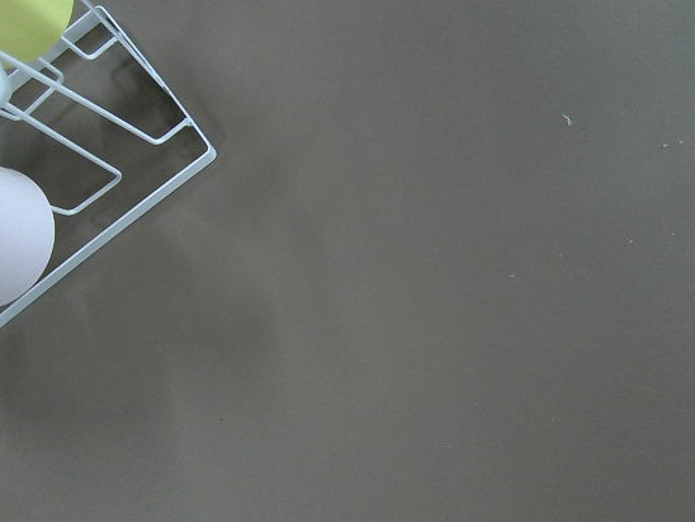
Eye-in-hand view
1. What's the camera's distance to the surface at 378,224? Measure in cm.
37.4 cm.
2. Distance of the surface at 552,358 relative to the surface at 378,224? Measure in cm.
13.2 cm.
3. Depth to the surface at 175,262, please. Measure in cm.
38.0 cm.
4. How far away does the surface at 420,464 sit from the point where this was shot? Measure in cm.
35.4 cm.
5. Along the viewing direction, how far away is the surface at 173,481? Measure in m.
0.362 m.
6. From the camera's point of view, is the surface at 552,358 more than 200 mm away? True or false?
True.
